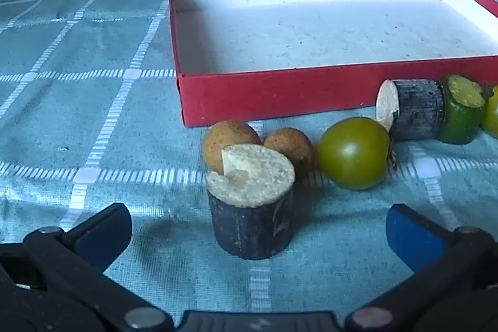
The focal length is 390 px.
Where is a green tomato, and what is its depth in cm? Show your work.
Position in the image: (352, 152)
Edges: (317, 153), (389, 153)
Size in the image = 389 - 317 = 72 px
Physical size ~ 3.4 cm
Depth = focal length * physical size / size in the image = 390 * 3.4 / 72 = 18.4 cm
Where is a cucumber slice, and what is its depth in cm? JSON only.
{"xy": [465, 103], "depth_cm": 20.0}
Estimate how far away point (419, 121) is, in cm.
19.8
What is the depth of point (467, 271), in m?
0.07
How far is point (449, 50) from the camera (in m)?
0.31
